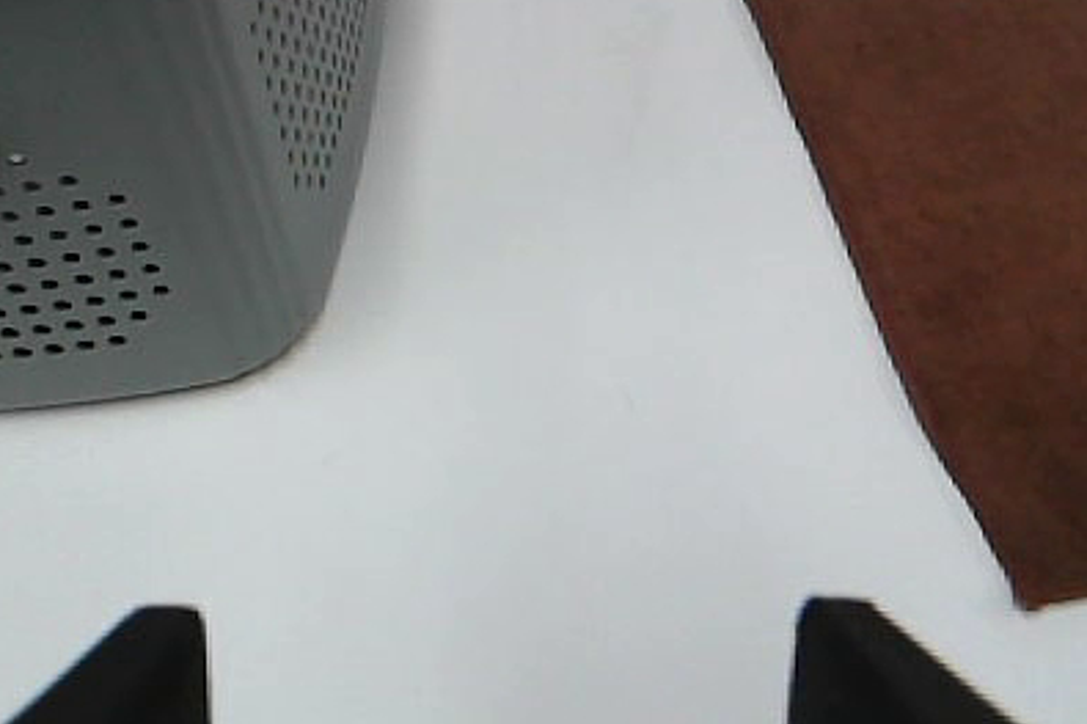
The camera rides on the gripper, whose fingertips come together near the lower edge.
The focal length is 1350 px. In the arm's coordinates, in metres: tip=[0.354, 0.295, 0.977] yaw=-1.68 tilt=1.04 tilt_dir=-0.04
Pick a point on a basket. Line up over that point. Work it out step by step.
Basket: pixel (141, 53)
Where the gripper would land: below the picture
Error right in the picture ≈ -0.104 m
Error up in the picture ≈ 0.233 m
Picture right, in the arm's axes = (cos(yaw), sin(yaw)) = (cos(-1.68), sin(-1.68)) = (-0.109, -0.994)
Picture up, in the arm's axes = (-sin(yaw), cos(yaw)) = (0.994, -0.109)
Move = error right × picture right + error up × picture up = -0.104 × (-0.109, -0.994) + 0.233 × (0.994, -0.109) = (0.243, 0.078) m
New position = tip + move = (0.354, 0.295) + (0.243, 0.078) = (0.597, 0.373) m
Distance to move = √(0.243² + 0.078²) = 0.255 m
Lined up before moving (within 0.02 m)? 0.255 ≥ 0.02, so no
